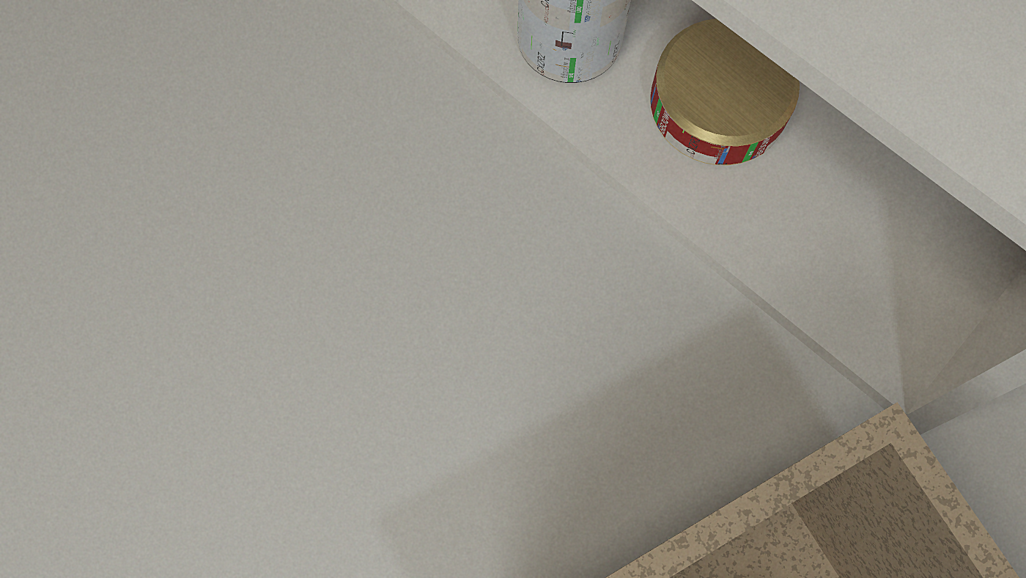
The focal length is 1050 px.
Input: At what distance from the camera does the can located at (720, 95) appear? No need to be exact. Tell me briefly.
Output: Measured from the camera, the can located at (720, 95) is 62 cm away.
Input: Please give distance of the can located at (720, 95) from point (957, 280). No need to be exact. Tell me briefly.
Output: The direct distance between the can located at (720, 95) and point (957, 280) works out to 18 cm.
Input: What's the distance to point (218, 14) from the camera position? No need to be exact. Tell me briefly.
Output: Point (218, 14) is at a depth of 69 cm.
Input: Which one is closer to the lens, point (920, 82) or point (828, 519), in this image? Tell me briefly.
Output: Comparing point (920, 82) with point (828, 519), the nearer to the camera is point (920, 82).
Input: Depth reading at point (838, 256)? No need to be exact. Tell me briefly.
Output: The depth of point (838, 256) is 62 cm.
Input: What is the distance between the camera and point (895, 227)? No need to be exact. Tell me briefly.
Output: Point (895, 227) lies at roughly 63 cm from the camera.
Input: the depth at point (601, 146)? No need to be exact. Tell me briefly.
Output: The range from the camera to point (601, 146) is 64 cm.
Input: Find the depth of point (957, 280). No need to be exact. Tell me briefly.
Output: The depth of point (957, 280) is 62 cm.
